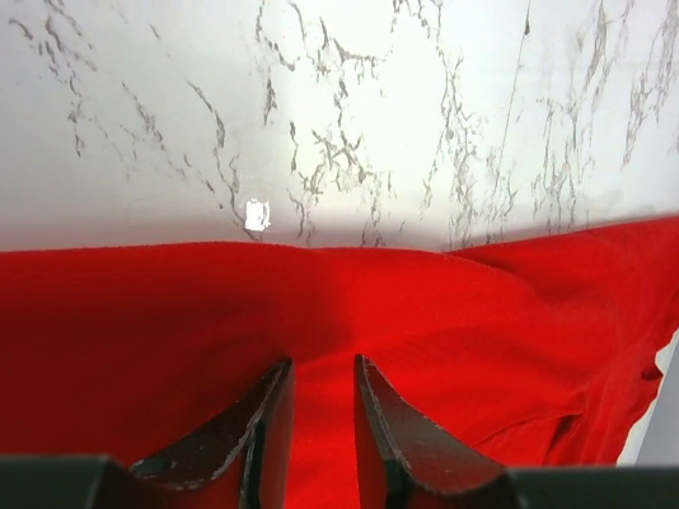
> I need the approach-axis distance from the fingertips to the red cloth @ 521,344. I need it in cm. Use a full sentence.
Along the tool axis, the red cloth @ 521,344 sits beyond the tool tip by 7 cm.
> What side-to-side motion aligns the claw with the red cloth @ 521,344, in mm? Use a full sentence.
Lining my fingers up with the red cloth @ 521,344 takes a sideways move of 105 mm right.
